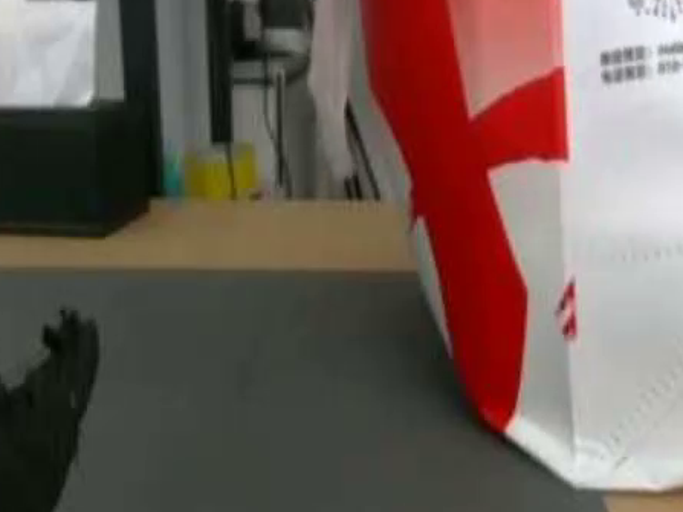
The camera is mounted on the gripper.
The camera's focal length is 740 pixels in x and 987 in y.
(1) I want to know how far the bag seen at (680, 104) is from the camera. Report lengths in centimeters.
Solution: Roughly 32.6 cm from the viewpoint.
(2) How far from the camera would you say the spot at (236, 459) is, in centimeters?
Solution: That's 37.4 cm.
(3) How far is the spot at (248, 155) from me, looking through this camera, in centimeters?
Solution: It's about 117.0 cm away.
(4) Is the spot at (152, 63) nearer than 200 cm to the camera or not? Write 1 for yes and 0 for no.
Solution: 1
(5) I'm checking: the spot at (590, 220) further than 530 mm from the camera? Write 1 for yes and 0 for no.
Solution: 0
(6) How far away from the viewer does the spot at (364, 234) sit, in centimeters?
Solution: 74.4 cm or so.
